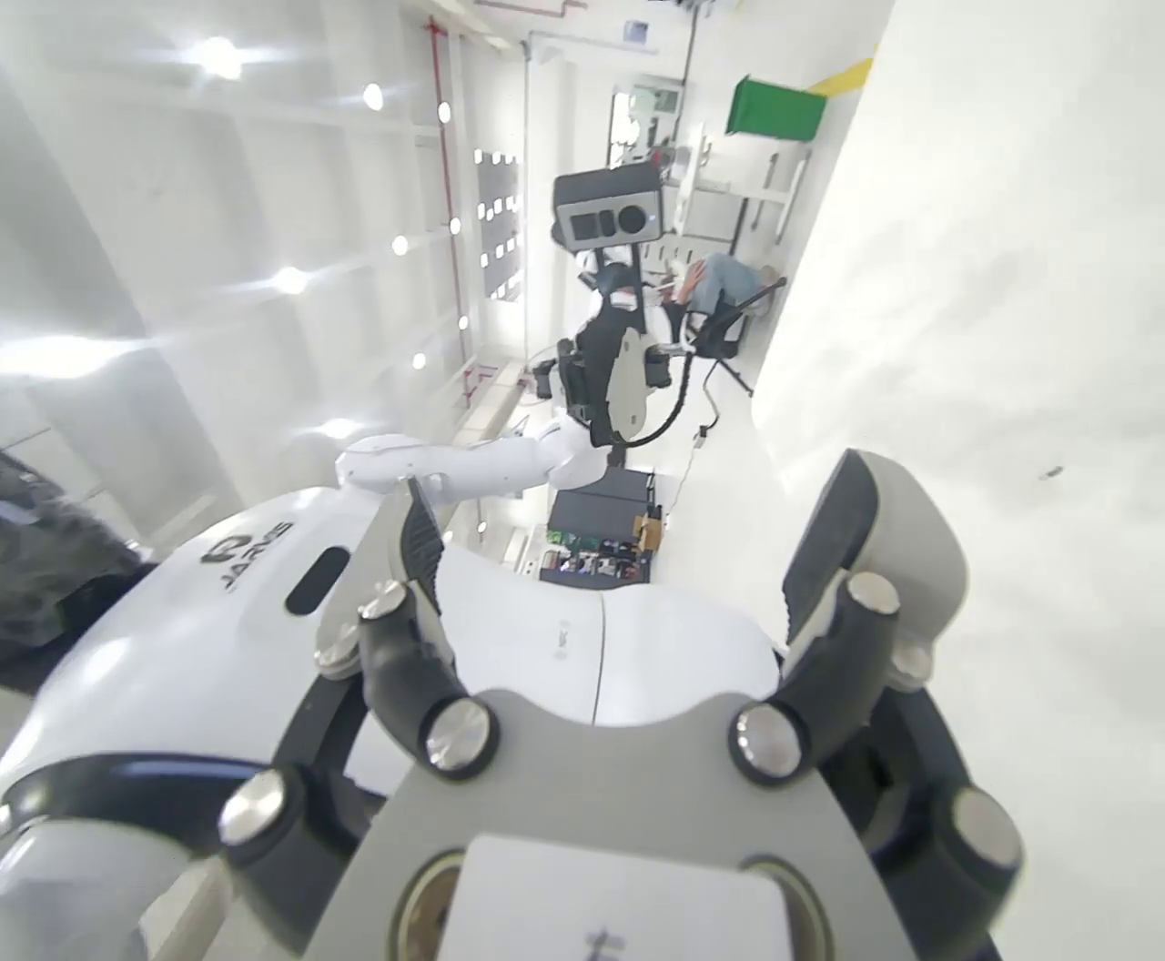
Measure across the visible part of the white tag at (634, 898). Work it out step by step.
True size ≈ 3.6 cm
Endpoints: (454, 898), (782, 898)
Size in the image = 782 - 454 = 328 px
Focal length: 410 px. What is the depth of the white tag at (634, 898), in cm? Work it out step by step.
Depth = focal length * true size / size in the image = 410 * 3.6 / 328 = 4.5 cm
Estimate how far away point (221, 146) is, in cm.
332.0
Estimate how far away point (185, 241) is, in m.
3.214
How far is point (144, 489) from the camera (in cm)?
336.5
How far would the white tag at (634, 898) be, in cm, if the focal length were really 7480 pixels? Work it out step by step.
Depth = focal length * true size / size in the image = 7480 * 3.6 / 328 = 82.1 cm
